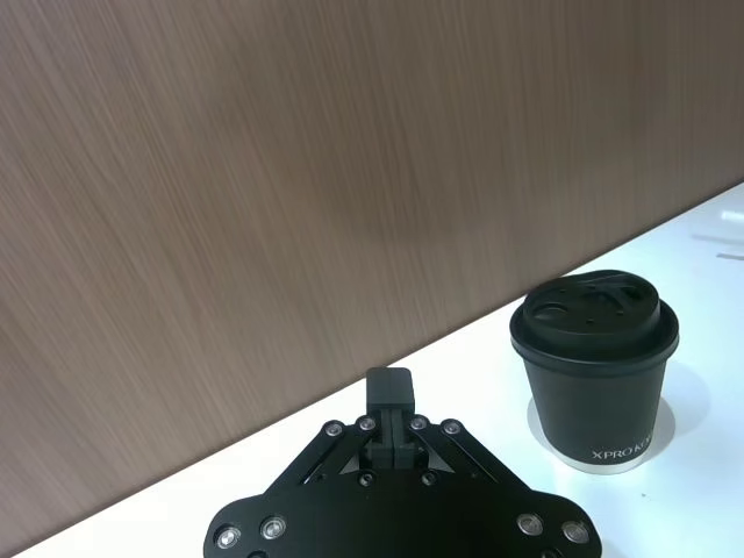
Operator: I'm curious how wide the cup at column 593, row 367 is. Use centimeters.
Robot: About 8.0 centimeters.
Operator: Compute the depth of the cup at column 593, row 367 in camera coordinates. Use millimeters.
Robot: About 231 millimeters.
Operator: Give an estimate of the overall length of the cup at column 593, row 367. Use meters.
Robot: About 0.112 meters.
